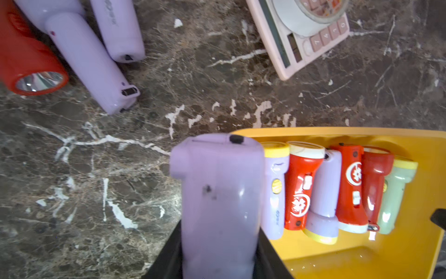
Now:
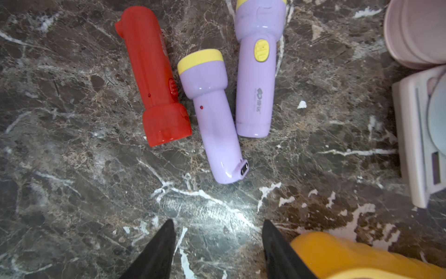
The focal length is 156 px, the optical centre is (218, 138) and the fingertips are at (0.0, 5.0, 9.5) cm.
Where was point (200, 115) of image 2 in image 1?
[56, 42]
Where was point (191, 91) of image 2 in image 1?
[34, 18]
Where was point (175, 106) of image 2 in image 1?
[25, 39]
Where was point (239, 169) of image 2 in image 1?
[121, 90]
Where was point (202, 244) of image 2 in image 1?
[129, 189]
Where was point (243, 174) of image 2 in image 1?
[129, 96]
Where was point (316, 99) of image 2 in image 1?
[189, 14]
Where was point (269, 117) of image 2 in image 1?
[136, 32]
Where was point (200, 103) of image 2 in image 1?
[50, 29]
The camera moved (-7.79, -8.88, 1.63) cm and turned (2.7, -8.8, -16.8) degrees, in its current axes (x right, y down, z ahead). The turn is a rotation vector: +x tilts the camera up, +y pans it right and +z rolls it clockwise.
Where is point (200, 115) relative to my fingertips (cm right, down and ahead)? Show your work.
In image 1: (56, 42)
Lens distortion: small
With the camera's turn undone = (56, 42) rotated by (-2.7, 8.8, 16.8) degrees = (130, 29)
Disparity in y = 29 - 115 = -86 px
Pixels from centre = 29 - 138 = -109 px
Depth = (focal length * move down - pixels from centre * move ahead) / disparity = (156 * (-8.88) - (-109) * 1.63) / (-86) = (-1385.28 - (-177.67)) / (-86) = -1207.61 / (-86) = 14.0 cm
Right of the camera: about -1.7 cm
Down from the camera: about -1.9 cm
From the fingertips = (right, down, depth) - fingertips = (-1.7, -1.9, 14.0) - (0.0, 5.0, 9.5) = (-1.7, -6.9, 4.5) cm
Would the fingertips close on that exact spot? no
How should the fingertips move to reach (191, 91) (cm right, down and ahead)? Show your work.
In image 1: (34, 18)
Lens distortion: small
With the camera's turn undone = (34, 18) rotated by (-2.7, 8.8, 16.8) degrees = (120, 7)
Disparity in y = 7 - 91 = -84 px
Pixels from centre = 7 - 138 = -131 px
Depth = (focal length * move down - pixels from centre * move ahead) / disparity = (156 * (-8.88) - (-131) * 1.63) / (-84) = (-1385.28 - (-213.53)) / (-84) = -1171.75 / (-84) = 13.9 cm
Right of the camera: about -2.5 cm
Down from the camera: about -3.9 cm
From the fingertips = (right, down, depth) - fingertips = (-2.5, -3.9, 13.9) - (0.0, 5.0, 9.5) = (-2.5, -8.9, 4.4) cm
Would the fingertips close on that exact spot? no
